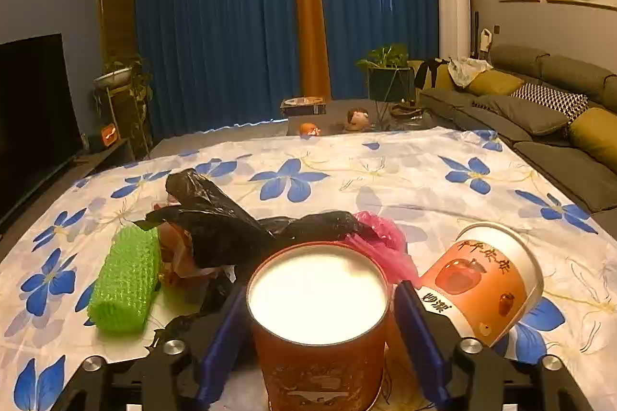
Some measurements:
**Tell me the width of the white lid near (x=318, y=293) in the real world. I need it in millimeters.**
48 mm

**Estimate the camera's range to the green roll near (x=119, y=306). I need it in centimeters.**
15.8 cm

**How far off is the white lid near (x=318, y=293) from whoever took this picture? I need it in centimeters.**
9.9 cm

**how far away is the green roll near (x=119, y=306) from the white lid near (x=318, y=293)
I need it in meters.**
0.149 m

